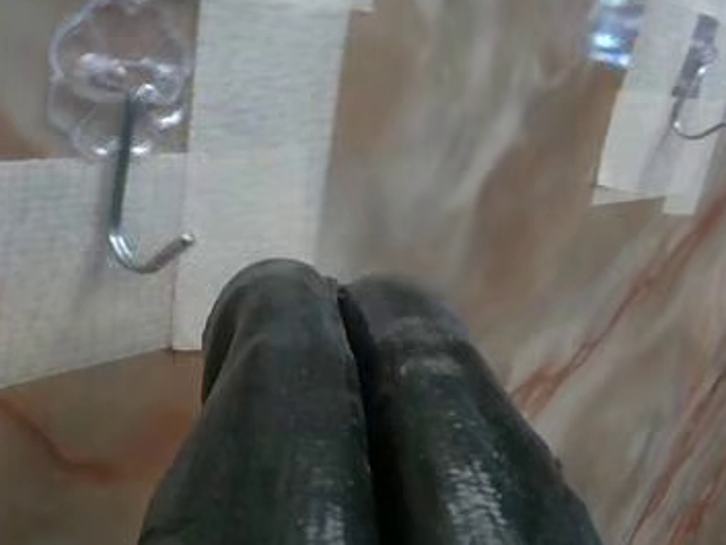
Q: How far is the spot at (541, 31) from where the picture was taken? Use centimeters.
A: ~19.2 cm
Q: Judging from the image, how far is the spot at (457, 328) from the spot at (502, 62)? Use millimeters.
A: ~115 mm
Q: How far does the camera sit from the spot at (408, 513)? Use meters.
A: ~0.062 m
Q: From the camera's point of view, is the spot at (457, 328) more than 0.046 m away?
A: yes
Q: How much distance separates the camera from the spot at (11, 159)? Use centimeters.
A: ~10.3 cm
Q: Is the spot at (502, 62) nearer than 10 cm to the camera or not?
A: no
